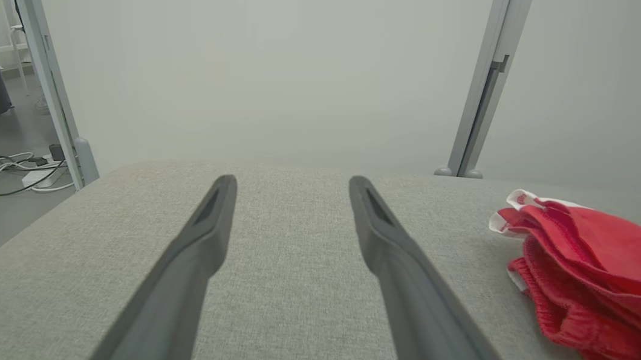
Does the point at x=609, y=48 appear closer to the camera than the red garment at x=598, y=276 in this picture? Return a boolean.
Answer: False
